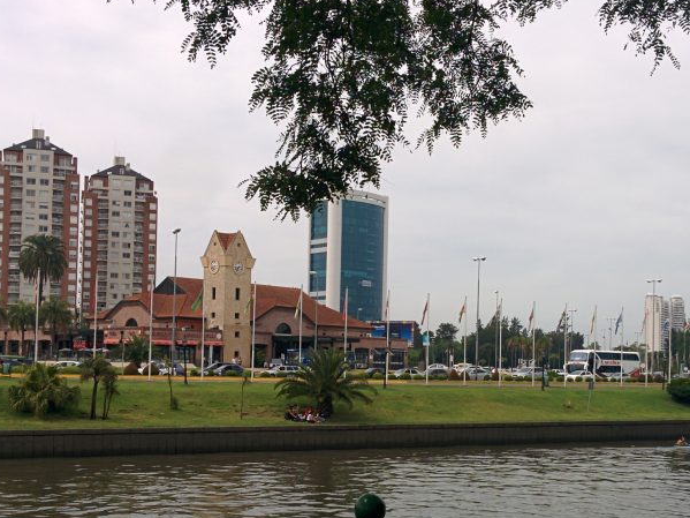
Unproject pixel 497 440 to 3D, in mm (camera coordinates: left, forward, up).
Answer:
(-7365, 45973, -8757)

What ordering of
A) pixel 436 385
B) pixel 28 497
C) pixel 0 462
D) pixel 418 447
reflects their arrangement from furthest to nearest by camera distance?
pixel 436 385
pixel 418 447
pixel 0 462
pixel 28 497

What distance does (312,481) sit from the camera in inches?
1193

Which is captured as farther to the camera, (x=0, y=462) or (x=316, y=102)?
(x=0, y=462)

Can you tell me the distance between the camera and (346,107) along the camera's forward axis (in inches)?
284

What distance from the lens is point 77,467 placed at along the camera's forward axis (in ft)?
108

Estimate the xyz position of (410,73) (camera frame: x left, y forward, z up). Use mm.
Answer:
(-521, 7665, 1455)

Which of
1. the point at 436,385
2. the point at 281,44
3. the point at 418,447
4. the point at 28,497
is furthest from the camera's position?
the point at 436,385

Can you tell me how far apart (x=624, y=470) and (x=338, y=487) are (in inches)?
506

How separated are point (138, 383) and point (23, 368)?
5.91m

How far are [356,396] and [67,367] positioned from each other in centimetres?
2074

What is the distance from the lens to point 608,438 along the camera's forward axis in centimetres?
4979

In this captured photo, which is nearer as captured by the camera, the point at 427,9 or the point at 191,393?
the point at 427,9

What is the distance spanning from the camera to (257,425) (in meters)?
42.3

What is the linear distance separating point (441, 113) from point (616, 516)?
19.2m

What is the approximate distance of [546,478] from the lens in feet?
107

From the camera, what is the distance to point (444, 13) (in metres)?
7.71

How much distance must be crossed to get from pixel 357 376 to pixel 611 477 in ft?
99.4

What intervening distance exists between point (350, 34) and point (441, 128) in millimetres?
1203

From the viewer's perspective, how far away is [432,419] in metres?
49.2

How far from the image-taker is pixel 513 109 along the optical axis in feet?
26.2

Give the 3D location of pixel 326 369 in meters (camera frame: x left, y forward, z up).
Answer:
(0.87, 46.16, -5.32)

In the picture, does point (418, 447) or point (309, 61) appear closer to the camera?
point (309, 61)
